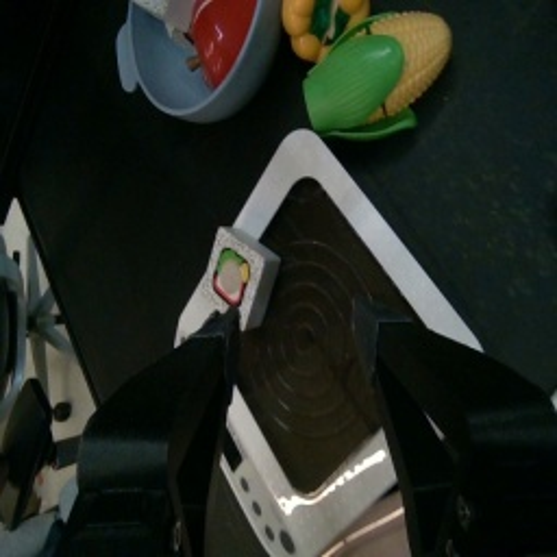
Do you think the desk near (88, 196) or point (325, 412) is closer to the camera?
point (325, 412)
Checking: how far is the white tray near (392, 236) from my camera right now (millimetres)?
approx. 208mm
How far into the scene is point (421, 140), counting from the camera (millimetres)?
approx. 211mm
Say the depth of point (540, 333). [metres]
approx. 0.177m
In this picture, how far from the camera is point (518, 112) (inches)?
approx. 7.3in
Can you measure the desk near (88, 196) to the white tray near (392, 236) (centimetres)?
approx. 35.9cm
